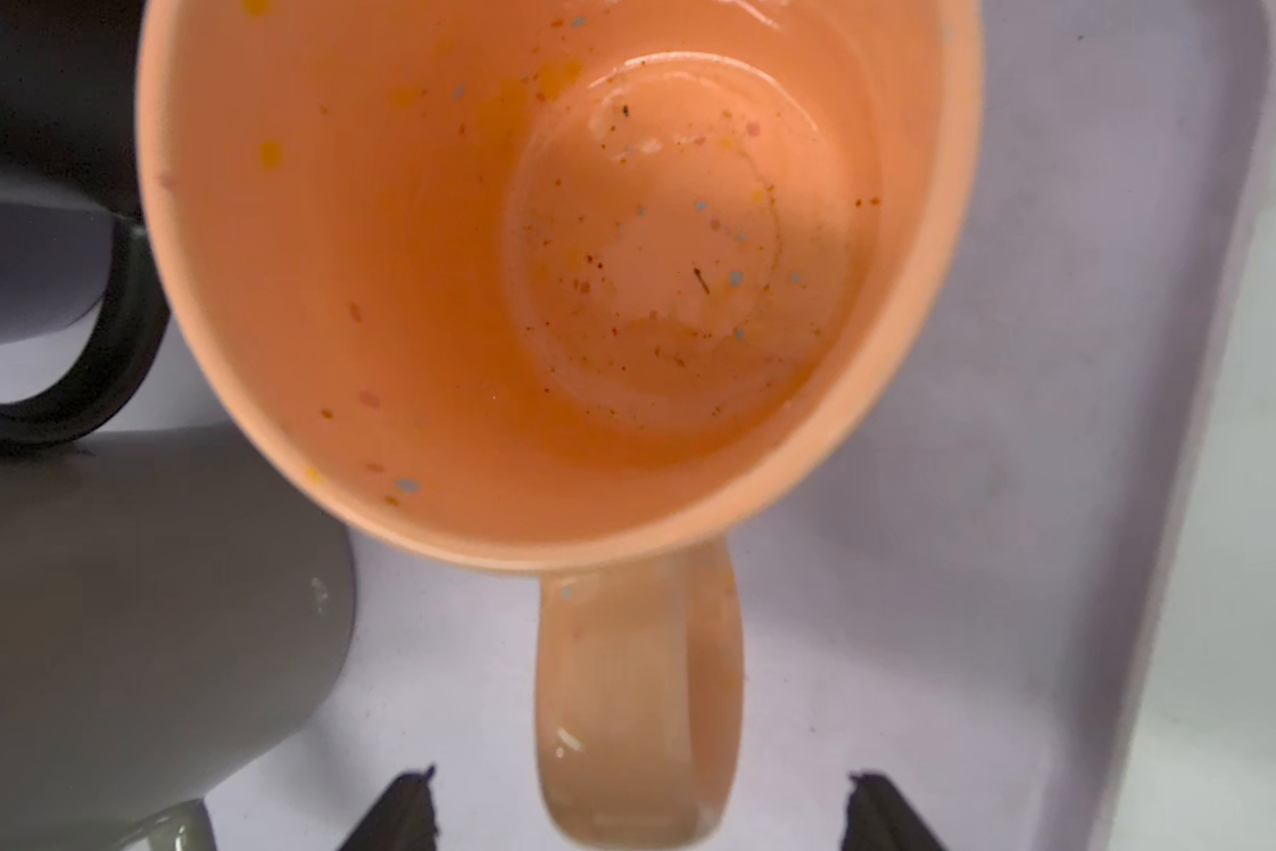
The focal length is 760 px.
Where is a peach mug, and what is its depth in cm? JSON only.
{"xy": [562, 35], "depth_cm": 13.4}
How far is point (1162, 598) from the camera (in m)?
0.148
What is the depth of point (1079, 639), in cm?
15.0
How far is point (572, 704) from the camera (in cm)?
8.8
